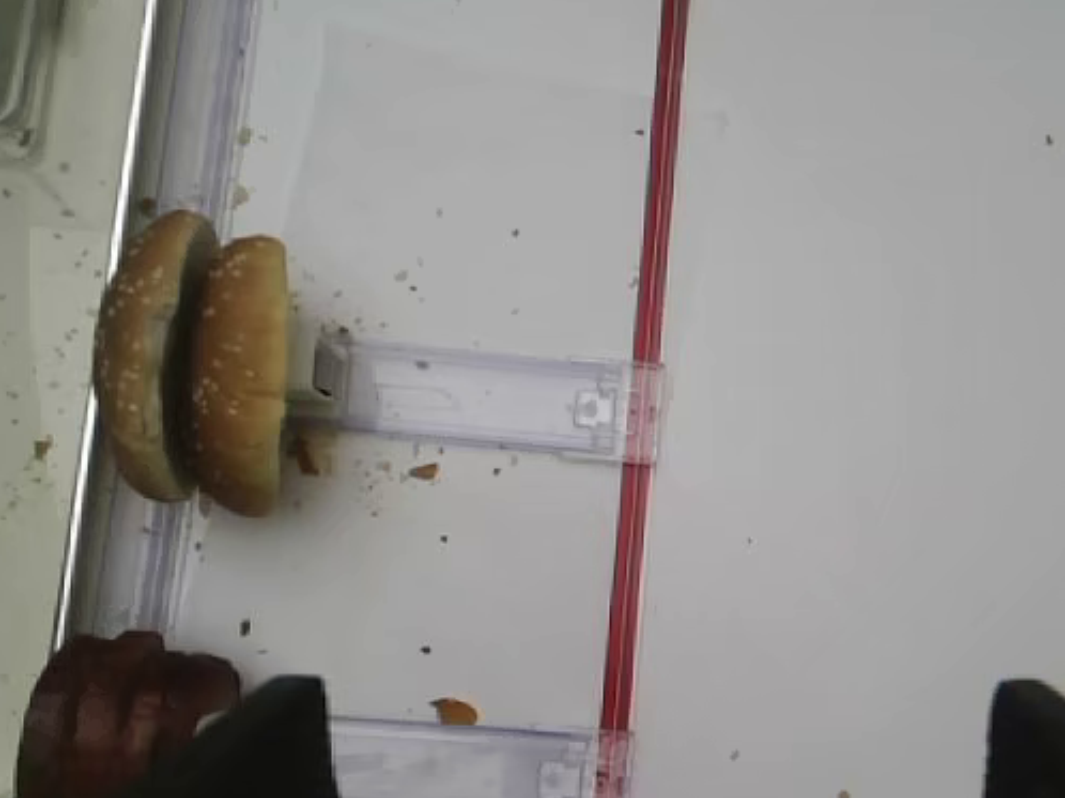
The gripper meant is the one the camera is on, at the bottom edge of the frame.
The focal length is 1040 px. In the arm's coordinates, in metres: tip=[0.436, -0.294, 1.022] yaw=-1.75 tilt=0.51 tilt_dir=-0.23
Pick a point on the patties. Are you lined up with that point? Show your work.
Patties: pixel (112, 719)
Where the gripper would land: (632, 656)
Offset right in the image ≈ -0.151 m
Offset up in the image ≈ -0.016 m
Image right, in the arm's axes = (cos(yaw), sin(yaw)) = (cos(-1.75), sin(-1.75)) = (-0.178, -0.984)
Image up, in the arm's axes = (-sin(yaw), cos(yaw)) = (0.984, -0.178)
Move = offset right × image right + offset up × image up = -0.151 × (-0.178, -0.984) + (-0.016) × (0.984, -0.178) = (0.011, 0.151) m
Goal = tip + move = (0.436, -0.294) + (0.011, 0.151) = (0.447, -0.143) m
Length of the move = √(0.011² + 0.151²) = 0.151 m
Lined up (within 0.02 m)? 0.151 ≥ 0.02, so no
